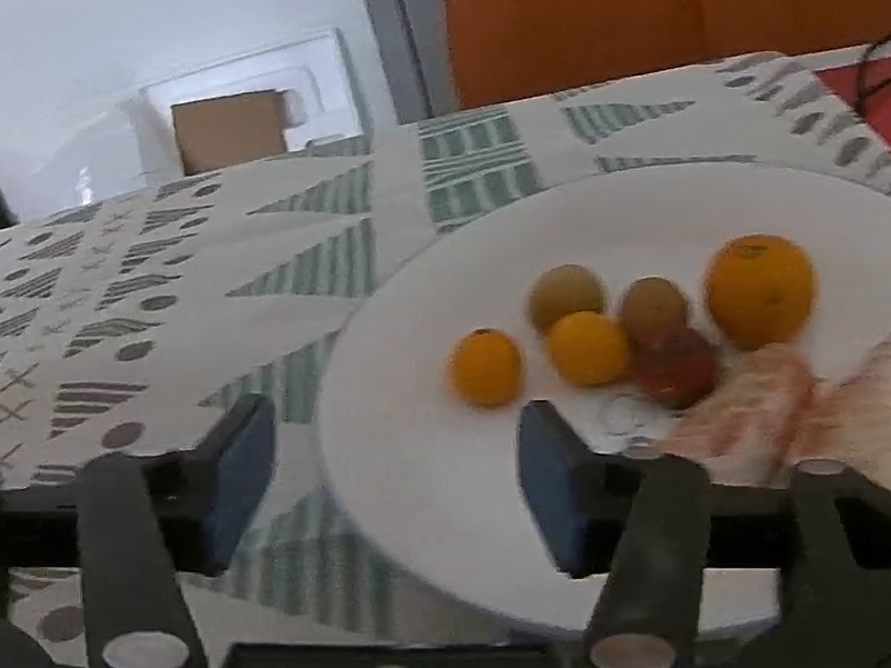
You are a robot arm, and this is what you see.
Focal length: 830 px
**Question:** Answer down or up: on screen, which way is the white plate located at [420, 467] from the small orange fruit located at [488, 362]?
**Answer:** down

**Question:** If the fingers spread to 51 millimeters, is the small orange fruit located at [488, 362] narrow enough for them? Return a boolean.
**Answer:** true

